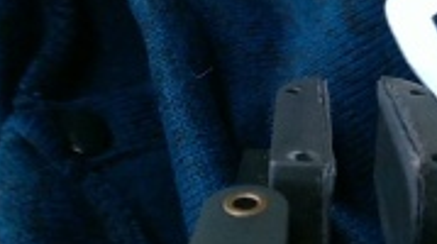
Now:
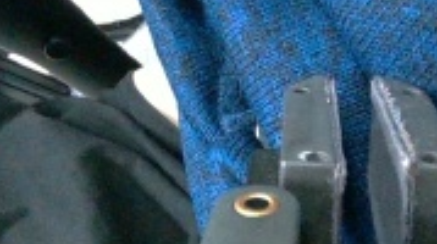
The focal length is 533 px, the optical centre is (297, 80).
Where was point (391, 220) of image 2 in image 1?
on the gripper
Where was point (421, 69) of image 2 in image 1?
hidden
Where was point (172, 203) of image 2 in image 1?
out of view
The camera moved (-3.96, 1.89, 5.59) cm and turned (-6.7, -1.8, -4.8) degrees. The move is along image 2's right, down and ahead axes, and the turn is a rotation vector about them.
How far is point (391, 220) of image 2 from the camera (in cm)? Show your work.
Same point in image 1: it moves with the camera, so can't triangulate
Depth ≈ 8.2 cm
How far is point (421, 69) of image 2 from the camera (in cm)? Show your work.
Same point in image 1: hidden, so can't triangulate
Depth ≈ 10.4 cm
